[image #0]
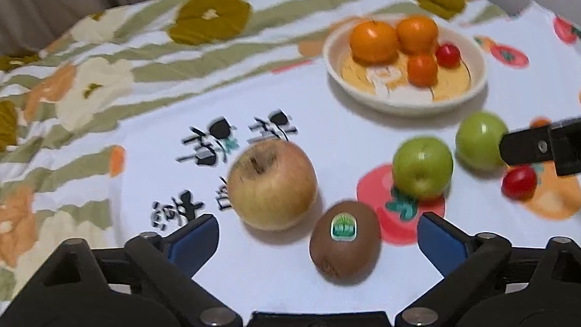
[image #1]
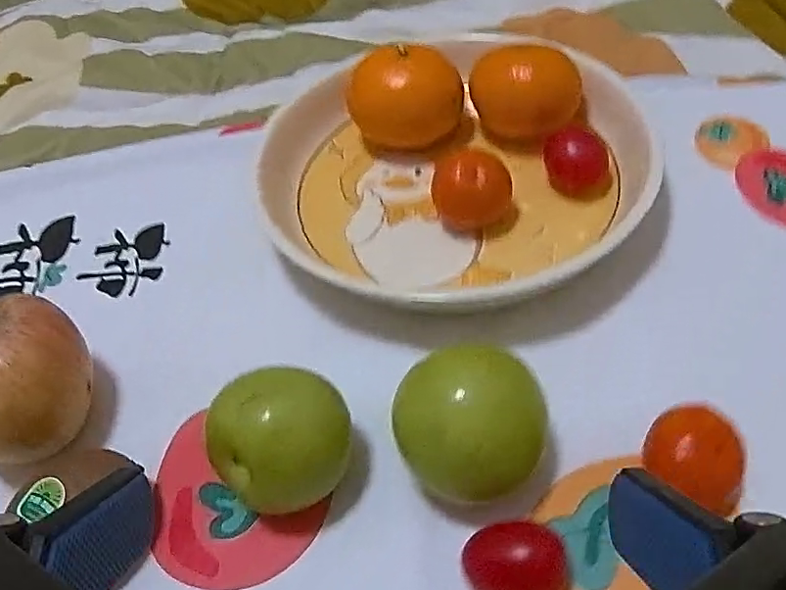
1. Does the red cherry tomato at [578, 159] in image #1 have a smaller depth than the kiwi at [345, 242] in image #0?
Nope.
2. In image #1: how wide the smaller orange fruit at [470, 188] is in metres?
0.038 m.
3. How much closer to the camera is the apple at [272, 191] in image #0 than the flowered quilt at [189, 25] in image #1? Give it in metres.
0.668 m.
